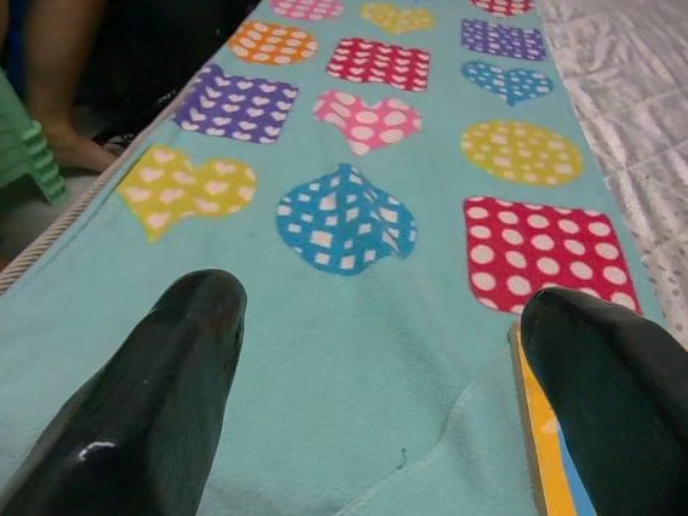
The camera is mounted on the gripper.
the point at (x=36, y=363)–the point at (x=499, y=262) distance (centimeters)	33
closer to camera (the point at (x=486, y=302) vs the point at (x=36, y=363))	point at (x=36, y=363)
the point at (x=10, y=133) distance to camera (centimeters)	88
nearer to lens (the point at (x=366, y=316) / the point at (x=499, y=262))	point at (x=366, y=316)
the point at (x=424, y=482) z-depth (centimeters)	25
